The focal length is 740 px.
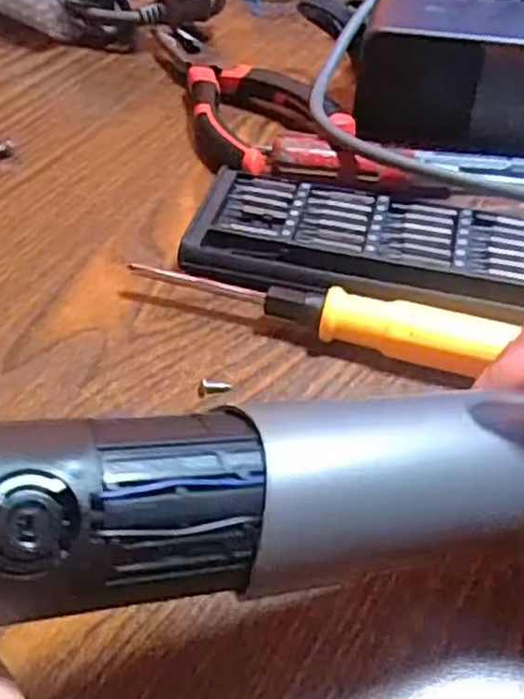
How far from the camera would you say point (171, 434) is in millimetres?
138

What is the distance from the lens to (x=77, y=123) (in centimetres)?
38.3

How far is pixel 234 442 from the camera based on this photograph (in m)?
0.139

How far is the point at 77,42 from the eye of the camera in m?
0.440

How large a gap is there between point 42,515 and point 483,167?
0.954ft

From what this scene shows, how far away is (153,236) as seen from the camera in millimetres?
324

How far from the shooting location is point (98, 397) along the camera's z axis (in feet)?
0.867

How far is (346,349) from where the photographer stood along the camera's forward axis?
0.913 ft

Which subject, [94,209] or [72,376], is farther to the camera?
[94,209]

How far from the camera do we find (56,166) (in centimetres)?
35.9

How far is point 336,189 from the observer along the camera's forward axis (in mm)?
327

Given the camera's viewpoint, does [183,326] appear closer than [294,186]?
Yes

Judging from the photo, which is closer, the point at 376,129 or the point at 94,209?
the point at 94,209

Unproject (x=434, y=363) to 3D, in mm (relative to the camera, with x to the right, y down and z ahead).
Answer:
(62, 5, 269)

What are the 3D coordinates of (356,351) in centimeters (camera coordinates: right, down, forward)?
(3.5, 0.1, 27.7)

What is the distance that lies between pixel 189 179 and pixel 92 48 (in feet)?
0.476

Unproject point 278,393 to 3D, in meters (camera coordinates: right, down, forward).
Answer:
(0.006, 0.016, 0.269)

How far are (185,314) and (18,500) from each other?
0.176m

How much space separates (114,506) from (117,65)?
36.5 centimetres

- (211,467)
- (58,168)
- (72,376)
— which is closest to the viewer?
(211,467)

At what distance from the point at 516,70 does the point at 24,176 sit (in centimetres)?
23.7

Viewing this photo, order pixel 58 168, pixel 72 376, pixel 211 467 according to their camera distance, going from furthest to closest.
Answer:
1. pixel 58 168
2. pixel 72 376
3. pixel 211 467

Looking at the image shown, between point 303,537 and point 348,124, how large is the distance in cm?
26.2
